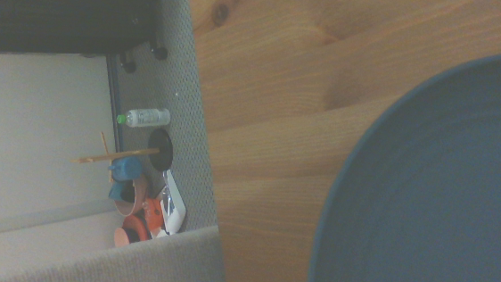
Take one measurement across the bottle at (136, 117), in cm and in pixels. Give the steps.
Actual size ≈ 15.7 cm
Opposite edges: (117, 119), (169, 116)
Apparent size = √((169 − 117)² + (119 − 116)²) = 52 px
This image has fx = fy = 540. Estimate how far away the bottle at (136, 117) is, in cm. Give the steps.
Distance = focal length × actual size / apparent size = 540 × 15.7 / 52 = 163.0 cm
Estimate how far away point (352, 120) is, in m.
0.356
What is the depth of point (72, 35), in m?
1.448
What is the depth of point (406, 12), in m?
0.325
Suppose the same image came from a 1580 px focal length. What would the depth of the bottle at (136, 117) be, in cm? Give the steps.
Distance = focal length × actual size / apparent size = 1580 × 15.7 / 52 = 477.0 cm
